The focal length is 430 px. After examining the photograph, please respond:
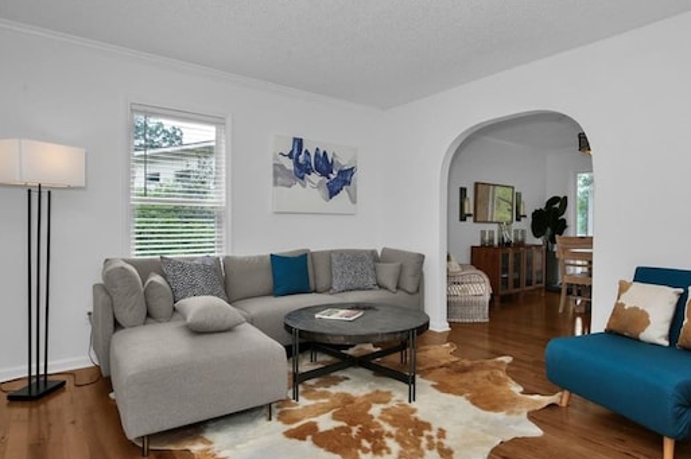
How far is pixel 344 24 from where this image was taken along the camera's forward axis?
10.5 feet

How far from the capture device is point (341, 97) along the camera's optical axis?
515 centimetres

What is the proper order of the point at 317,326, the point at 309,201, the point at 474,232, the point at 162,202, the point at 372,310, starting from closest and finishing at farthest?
1. the point at 317,326
2. the point at 372,310
3. the point at 162,202
4. the point at 309,201
5. the point at 474,232

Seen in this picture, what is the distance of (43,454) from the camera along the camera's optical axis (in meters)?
2.34

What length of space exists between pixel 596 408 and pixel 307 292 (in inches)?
105

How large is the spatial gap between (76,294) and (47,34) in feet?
6.84

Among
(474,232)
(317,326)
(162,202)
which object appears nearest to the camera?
(317,326)

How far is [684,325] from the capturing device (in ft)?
8.08

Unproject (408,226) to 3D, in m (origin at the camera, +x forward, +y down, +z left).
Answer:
(5.29, -0.04, -0.78)

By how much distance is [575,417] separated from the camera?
2657mm

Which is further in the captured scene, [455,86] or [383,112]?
[383,112]

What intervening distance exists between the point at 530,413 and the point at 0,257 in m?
3.93

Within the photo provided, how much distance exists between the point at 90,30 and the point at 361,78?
7.79ft

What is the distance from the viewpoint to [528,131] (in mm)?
6668

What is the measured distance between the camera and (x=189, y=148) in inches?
169

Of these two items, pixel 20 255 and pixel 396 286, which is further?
pixel 396 286

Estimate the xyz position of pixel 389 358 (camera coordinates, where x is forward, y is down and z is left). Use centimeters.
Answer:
(380, 113, -39)

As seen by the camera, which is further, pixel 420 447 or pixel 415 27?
pixel 415 27

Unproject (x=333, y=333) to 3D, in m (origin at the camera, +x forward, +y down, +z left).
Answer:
(2.82, 0.67, 0.07)

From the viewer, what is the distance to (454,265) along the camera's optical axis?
566 cm

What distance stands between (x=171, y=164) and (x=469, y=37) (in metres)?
2.92

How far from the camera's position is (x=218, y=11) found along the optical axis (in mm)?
3034

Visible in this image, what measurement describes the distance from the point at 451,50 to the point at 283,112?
2032 mm
